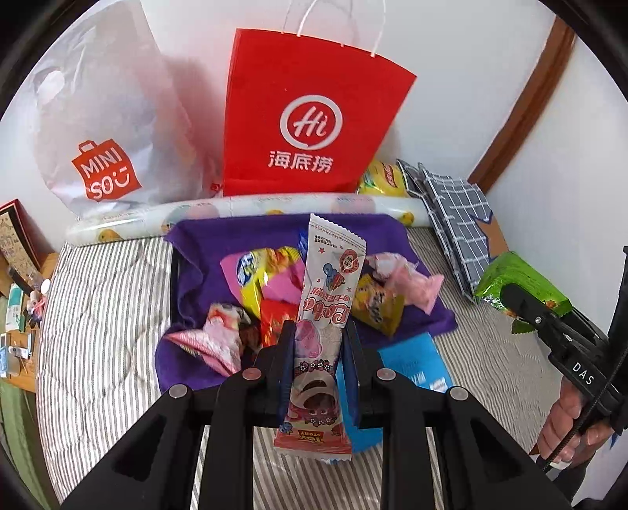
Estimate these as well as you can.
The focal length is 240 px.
> Which is further into the scene, the purple cloth located at column 243, row 235 or the blue box located at column 416, row 361?
The purple cloth
> In this image, is point column 264, row 175 over 560 millimeters away from the camera? (yes/no)
No
> Estimate how far the blue box located at column 416, row 361 lies from the purple cloth located at column 243, row 235 in the physical scene. (Unit: millimeters)
262 millimeters
